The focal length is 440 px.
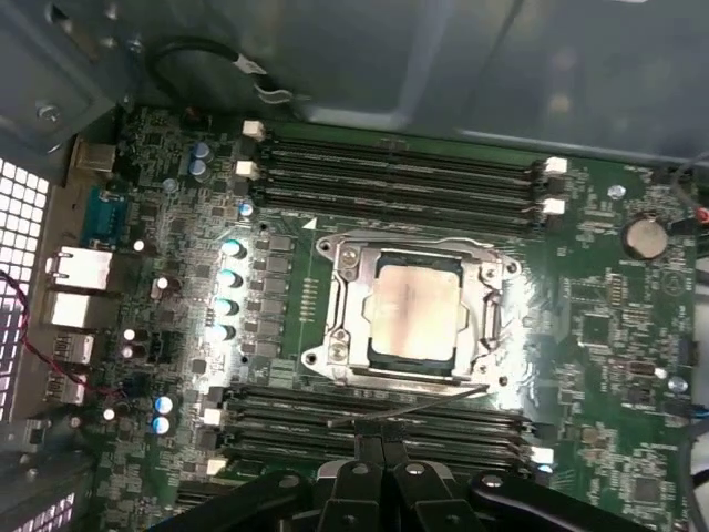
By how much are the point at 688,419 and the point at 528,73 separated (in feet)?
0.599

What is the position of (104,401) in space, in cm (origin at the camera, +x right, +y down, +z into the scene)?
(-11.8, 6.2, 20.5)

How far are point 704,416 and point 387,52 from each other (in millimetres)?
214

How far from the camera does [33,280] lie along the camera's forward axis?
183 mm

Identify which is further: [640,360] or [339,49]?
[640,360]

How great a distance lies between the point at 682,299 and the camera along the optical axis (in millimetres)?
225

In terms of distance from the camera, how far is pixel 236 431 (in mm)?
206

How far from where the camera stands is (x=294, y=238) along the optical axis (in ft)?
0.735

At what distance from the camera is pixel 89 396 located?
0.202 m

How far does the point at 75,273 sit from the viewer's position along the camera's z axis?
0.625 ft

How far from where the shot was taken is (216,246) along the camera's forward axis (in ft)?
0.732

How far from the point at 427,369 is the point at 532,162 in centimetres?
12.1

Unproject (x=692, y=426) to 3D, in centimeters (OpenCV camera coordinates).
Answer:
(15.7, 7.2, 20.1)

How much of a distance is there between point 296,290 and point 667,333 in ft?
0.630

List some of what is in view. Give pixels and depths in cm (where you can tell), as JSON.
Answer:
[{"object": "metal-framed socket", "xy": [341, 321], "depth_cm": 21.5}, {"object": "thin wire lever", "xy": [420, 407]}, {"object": "cpu", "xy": [415, 306], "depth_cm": 21.3}, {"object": "green motherboard", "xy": [620, 333], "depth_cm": 22.3}]

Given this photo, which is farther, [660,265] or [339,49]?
[660,265]

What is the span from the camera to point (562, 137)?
0.725 feet
